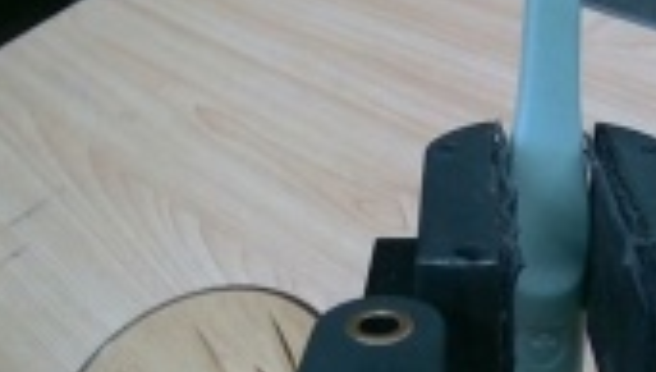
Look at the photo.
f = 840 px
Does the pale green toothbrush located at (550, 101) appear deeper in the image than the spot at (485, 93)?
No
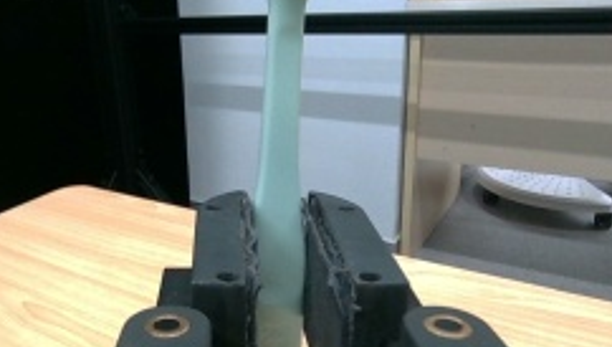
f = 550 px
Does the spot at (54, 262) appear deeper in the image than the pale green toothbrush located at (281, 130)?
Yes
